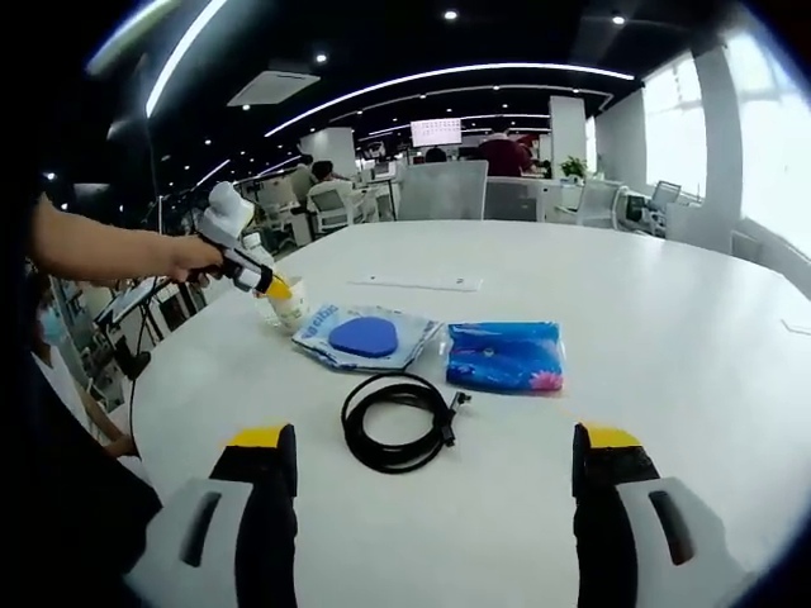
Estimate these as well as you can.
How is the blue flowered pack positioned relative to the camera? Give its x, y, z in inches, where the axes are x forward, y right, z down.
(11.7, 3.6, 2.0)
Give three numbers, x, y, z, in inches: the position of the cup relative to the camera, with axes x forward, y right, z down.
(16.7, -9.2, -0.1)
